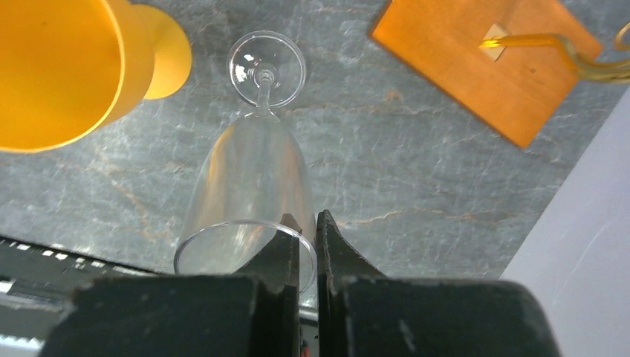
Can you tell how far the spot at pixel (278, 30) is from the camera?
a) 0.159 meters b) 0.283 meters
b)
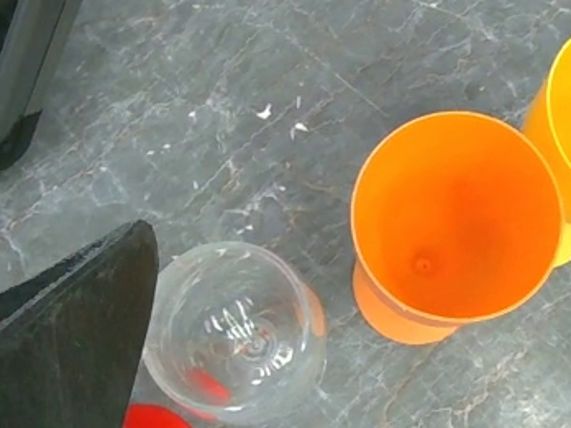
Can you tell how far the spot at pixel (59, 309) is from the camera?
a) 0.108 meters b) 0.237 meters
a)
